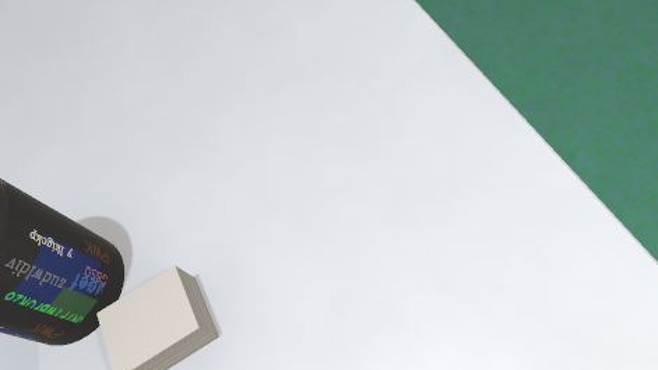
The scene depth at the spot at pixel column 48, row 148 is 364 mm.
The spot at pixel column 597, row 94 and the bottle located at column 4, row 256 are 1292 mm apart.
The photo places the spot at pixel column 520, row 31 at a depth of 1366 mm.
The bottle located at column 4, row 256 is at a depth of 230 mm.
